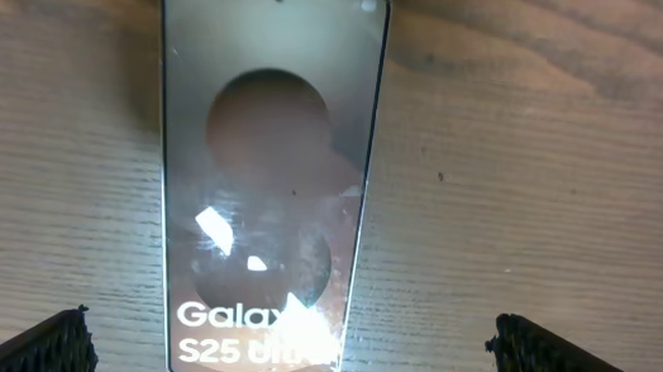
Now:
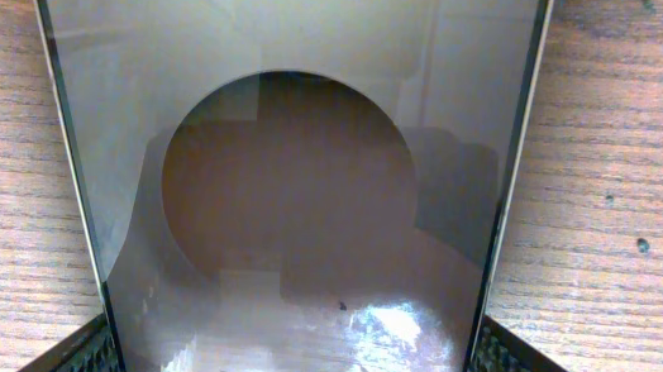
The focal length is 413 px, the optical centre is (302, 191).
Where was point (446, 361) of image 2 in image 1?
[345, 228]
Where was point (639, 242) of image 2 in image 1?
[439, 176]
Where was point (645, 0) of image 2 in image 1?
[430, 57]
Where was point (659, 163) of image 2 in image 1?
[444, 134]
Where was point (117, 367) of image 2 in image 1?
on the gripper
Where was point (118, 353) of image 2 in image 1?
on the gripper
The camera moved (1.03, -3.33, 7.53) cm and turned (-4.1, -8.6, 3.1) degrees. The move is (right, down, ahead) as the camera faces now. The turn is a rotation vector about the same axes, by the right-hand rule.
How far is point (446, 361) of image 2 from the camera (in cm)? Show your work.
In image 1: (345, 228)
Lens distortion: small
With the camera's turn undone = (345, 228) rotated by (4.1, 8.6, -3.1) degrees = (410, 195)
Shift in y = 195 − 361 = -166 px
Pixels from centre = 195 − 191 = 4 px
Depth = (focal length × move down − pixels from centre × move ahead) ÷ shift = (413 × (-3.33) − 4 × 7.53) ÷ (-166) = (-1375.29 − 30.12) ÷ (-166) = -1405.41 ÷ (-166) = 8.5 cm
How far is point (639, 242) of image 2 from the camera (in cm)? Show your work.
In image 1: (439, 176)
Lens distortion: small
With the camera's turn undone = (439, 176) rotated by (4.1, 8.6, -3.1) degrees = (511, 135)
Shift in x = 511 − 639 = -128 px
Pixels from centre = 511 − 302 = 209 px
Depth = (focal length × move right − pixels from centre × move ahead) ÷ shift = (413 × 1.03 − 209 × 7.53) ÷ (-128) = (425.39 − 1573.77) ÷ (-128) = -1148.38 ÷ (-128) = 9.0 cm
